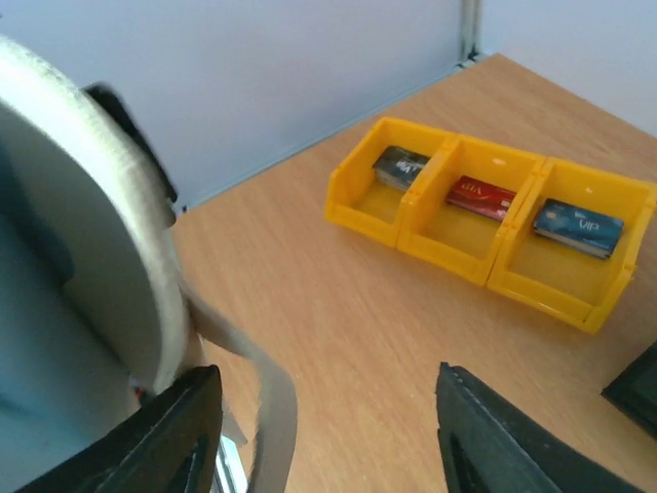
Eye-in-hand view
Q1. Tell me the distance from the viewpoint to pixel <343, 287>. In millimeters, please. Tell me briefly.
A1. The range from the camera to pixel <343, 287> is 545 mm.

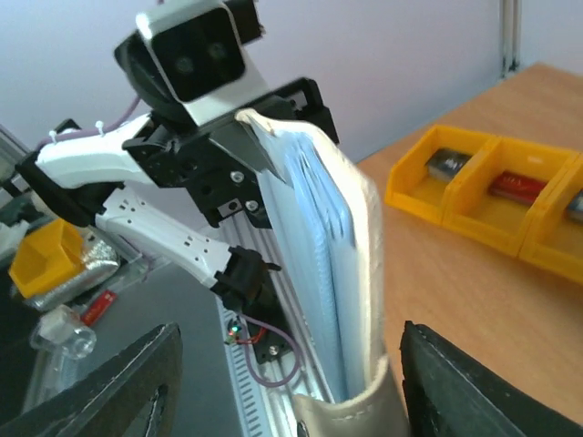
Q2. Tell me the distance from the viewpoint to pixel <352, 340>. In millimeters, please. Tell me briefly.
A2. The range from the camera to pixel <352, 340> is 83 mm.

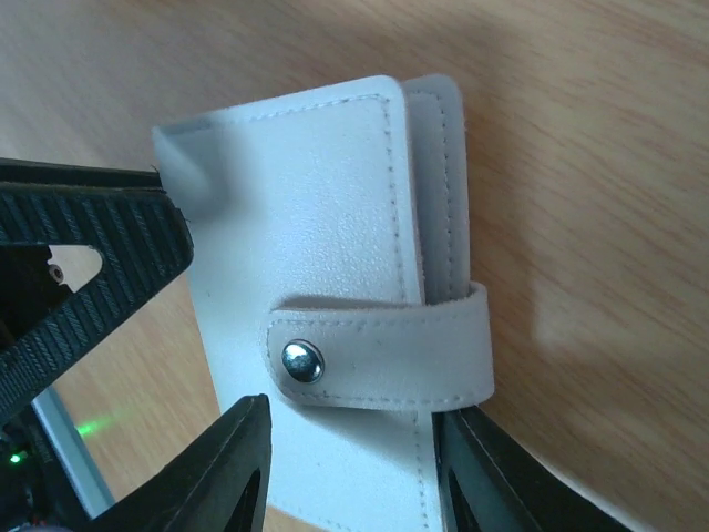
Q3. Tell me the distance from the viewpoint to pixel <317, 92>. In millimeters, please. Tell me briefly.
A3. The range from the camera to pixel <317, 92> is 73 mm.

